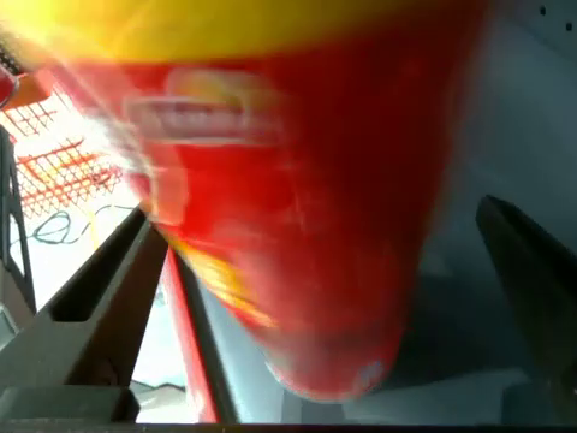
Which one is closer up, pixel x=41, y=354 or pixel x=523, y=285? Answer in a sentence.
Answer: It's pixel x=41, y=354.
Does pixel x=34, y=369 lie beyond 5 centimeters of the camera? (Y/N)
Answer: Y
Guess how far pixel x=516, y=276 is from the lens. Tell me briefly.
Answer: About 9.7 centimeters.
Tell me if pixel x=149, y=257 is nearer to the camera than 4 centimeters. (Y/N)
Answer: N
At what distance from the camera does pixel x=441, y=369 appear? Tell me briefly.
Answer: Looks like 18.4 centimeters.
